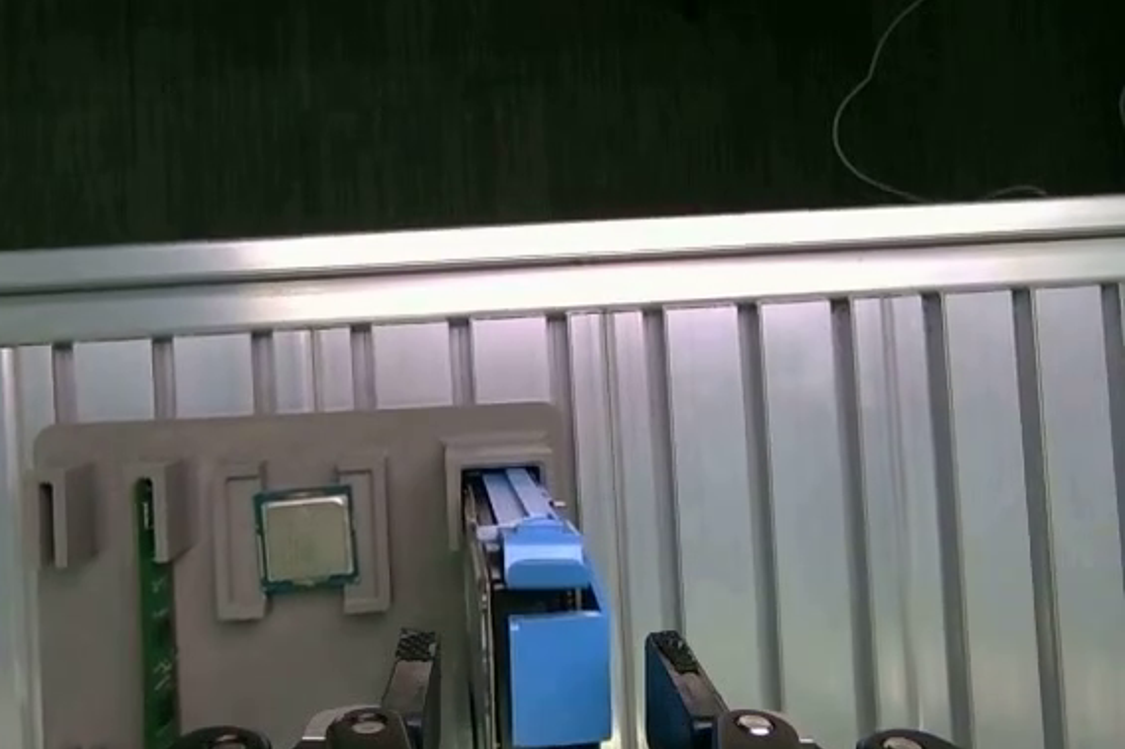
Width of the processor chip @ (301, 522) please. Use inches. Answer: 1.4 inches
